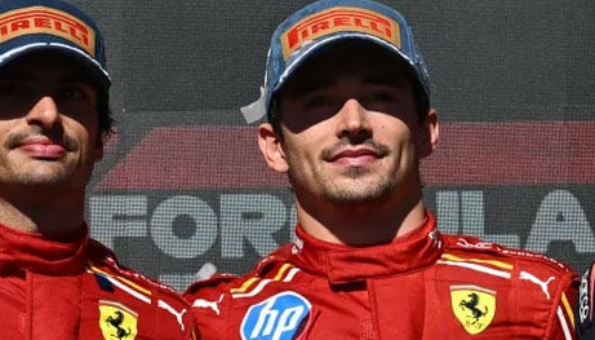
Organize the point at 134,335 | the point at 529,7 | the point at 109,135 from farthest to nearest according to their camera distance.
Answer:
1. the point at 529,7
2. the point at 109,135
3. the point at 134,335

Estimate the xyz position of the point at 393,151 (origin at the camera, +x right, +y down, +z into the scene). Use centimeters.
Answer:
(20, -4, 558)

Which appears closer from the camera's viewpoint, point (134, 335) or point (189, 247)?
point (134, 335)

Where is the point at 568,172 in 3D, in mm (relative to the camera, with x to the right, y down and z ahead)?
(775, 7, 7771)

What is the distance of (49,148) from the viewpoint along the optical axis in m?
5.45

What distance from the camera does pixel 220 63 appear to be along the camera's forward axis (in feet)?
25.5

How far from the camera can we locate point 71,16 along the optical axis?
19.0 feet

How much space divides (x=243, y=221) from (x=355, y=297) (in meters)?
2.24

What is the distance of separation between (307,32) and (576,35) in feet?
7.41

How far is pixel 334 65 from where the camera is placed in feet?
18.7

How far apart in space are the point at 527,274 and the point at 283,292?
0.51 m

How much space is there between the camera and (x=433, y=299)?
5527 millimetres

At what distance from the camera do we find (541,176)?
25.4ft

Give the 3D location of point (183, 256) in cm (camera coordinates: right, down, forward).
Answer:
(-32, 24, 769)

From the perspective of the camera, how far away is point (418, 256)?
5.61 m

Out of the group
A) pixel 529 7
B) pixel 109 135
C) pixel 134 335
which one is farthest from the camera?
pixel 529 7

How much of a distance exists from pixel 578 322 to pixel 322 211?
0.60 meters

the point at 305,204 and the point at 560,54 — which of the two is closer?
the point at 305,204

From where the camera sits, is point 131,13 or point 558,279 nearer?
point 558,279

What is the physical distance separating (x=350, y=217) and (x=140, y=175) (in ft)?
6.92

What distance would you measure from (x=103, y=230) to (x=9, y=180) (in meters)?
2.26

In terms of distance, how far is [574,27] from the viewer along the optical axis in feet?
25.7

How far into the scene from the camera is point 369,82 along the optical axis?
571 cm
